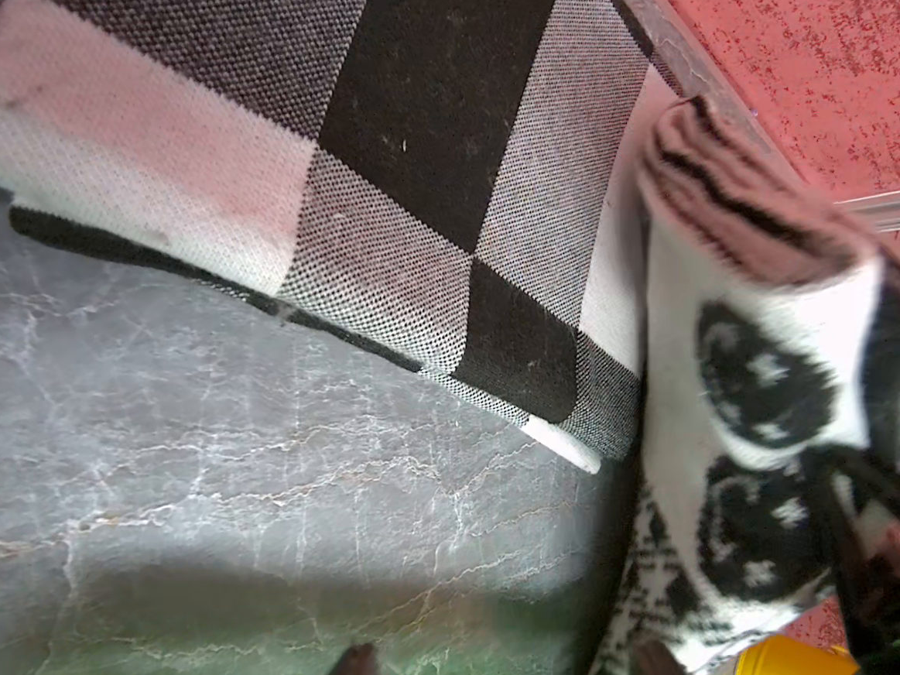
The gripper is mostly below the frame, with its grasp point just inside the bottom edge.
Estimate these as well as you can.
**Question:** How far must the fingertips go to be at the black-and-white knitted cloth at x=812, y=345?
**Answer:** 16.5 cm.

